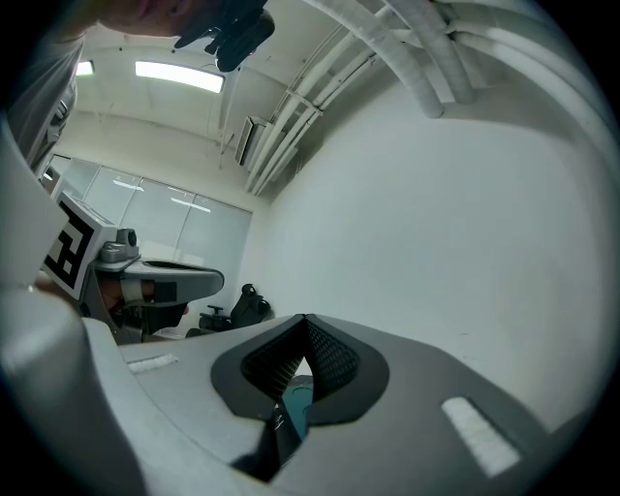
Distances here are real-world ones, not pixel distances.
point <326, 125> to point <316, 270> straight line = 1745 millimetres.
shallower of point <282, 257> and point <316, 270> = Point <316, 270>.
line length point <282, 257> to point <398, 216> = 1191 millimetres.
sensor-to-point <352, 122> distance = 1085 millimetres.
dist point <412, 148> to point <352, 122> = 813 millimetres.
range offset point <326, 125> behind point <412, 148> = 932 millimetres.
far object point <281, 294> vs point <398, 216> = Point <281, 294>.
